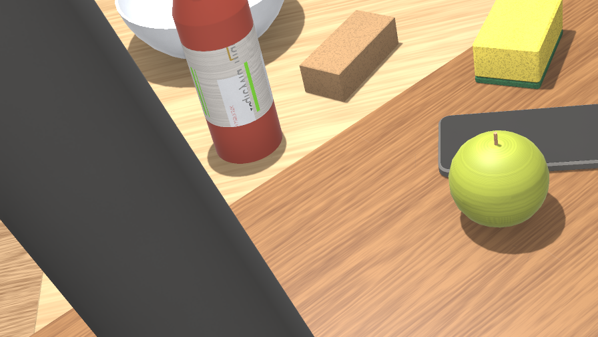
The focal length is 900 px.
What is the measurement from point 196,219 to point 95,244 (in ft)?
0.09

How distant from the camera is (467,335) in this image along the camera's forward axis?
589mm

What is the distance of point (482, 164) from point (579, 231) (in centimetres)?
8.9

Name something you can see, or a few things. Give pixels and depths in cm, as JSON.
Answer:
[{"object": "sponge", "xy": [518, 42], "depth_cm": 75.5}, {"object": "box", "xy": [349, 55], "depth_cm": 80.7}]

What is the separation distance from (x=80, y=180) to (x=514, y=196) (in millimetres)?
438

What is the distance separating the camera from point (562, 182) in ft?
2.23

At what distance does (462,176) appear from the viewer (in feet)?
2.06

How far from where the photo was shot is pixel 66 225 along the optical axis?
231 mm

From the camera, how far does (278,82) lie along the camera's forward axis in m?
0.85

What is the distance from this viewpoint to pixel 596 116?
715mm

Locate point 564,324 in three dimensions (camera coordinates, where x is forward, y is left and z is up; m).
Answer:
(0.581, -0.171, -0.100)

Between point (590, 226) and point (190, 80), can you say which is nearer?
point (590, 226)

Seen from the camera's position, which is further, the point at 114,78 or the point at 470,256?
the point at 470,256

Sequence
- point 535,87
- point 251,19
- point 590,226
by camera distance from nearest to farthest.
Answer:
1. point 590,226
2. point 251,19
3. point 535,87

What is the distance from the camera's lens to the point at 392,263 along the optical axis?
64.9 centimetres

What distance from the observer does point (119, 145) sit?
22.8 cm

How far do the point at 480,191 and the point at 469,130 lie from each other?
0.402ft

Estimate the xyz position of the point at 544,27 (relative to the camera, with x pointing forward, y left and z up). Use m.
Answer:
(0.765, -0.207, 0.119)
